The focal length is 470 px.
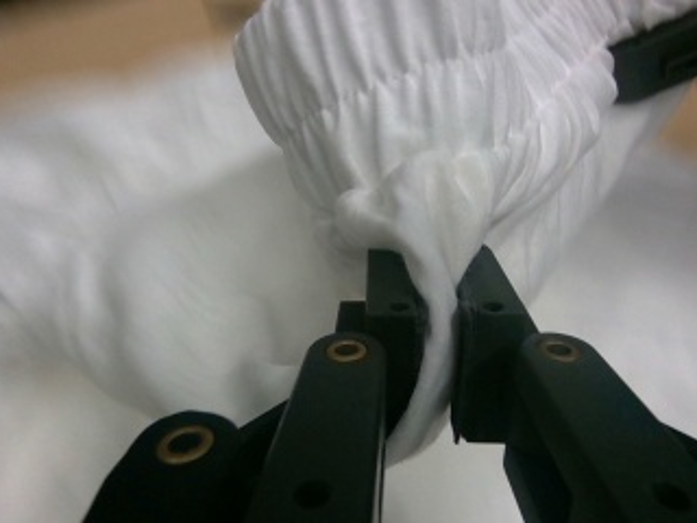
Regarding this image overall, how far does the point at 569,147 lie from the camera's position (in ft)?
0.419

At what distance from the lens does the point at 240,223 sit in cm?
25.6

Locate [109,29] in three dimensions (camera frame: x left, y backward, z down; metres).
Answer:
(0.180, -0.366, -0.176)

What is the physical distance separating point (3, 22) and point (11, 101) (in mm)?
105

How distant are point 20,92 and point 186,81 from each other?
10.0 centimetres

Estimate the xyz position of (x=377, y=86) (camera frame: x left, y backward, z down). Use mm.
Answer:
(-7, -104, -39)

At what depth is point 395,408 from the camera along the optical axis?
83 mm

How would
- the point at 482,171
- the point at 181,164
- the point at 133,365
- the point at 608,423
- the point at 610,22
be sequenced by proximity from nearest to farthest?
1. the point at 608,423
2. the point at 482,171
3. the point at 610,22
4. the point at 133,365
5. the point at 181,164

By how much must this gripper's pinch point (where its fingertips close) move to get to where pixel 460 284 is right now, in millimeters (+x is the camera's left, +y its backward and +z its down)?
(-4, 22, -2)

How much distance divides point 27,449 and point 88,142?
178 millimetres

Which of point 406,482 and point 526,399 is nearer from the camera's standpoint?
point 526,399

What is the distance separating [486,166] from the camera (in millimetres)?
104

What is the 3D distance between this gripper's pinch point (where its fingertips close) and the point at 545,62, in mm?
75

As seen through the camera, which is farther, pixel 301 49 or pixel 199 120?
pixel 199 120

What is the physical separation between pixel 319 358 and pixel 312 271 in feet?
0.543

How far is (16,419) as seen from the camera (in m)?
0.191

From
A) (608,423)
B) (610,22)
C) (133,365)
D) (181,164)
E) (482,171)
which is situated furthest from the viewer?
(181,164)

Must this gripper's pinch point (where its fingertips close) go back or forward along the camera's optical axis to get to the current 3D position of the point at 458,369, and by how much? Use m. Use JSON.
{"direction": "back", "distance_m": 0.028}

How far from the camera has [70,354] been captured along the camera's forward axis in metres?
0.207

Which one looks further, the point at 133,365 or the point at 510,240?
the point at 133,365

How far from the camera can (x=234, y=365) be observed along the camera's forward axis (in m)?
0.207

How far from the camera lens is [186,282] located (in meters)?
0.231

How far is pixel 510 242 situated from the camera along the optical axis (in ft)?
0.440

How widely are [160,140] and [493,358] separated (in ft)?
0.886

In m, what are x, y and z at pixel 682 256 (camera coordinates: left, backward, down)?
(-0.195, -0.261, -0.003)

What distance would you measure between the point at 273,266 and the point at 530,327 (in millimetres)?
176

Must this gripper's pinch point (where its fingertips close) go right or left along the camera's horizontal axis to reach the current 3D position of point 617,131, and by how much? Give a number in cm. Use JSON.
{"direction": "right", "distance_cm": 7.7}
